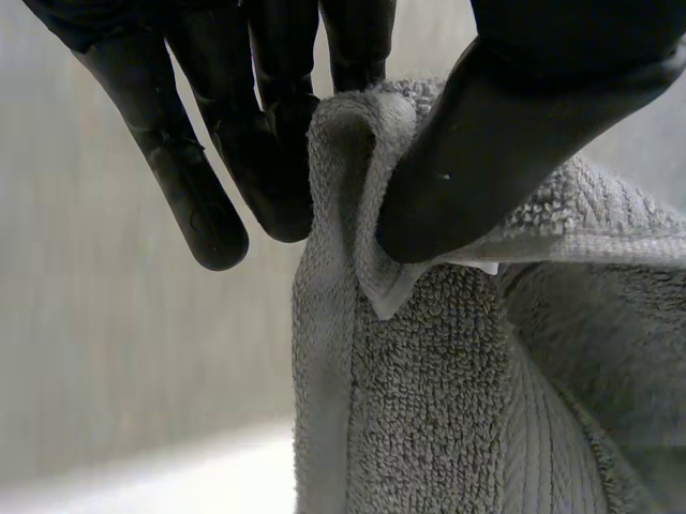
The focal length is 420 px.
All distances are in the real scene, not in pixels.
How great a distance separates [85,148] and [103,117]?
4.1 centimetres

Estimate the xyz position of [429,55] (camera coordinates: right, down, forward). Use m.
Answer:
(0.134, -0.323, 0.657)

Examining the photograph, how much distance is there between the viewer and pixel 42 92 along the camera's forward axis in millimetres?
444

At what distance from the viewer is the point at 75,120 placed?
1.509ft

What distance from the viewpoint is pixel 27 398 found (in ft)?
1.511

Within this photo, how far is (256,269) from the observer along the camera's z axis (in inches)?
22.27

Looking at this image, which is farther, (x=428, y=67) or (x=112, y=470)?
(x=428, y=67)

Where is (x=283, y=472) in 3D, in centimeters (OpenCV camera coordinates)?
(-6.8, 23.8, 46.9)

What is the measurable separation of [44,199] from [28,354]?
0.563 ft

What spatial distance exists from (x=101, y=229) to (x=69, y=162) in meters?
0.080

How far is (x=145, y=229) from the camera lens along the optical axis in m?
0.500

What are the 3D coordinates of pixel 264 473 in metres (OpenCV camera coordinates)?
(-0.089, 0.239, 0.468)

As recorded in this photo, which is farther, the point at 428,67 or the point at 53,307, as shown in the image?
the point at 428,67

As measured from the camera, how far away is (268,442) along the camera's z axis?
0.533 metres

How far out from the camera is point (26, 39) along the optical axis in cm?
43.5

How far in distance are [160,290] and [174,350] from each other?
0.257ft

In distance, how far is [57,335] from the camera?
469mm

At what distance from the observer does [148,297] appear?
50.8 centimetres

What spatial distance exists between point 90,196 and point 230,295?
0.652ft

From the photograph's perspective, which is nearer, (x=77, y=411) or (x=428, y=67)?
(x=77, y=411)
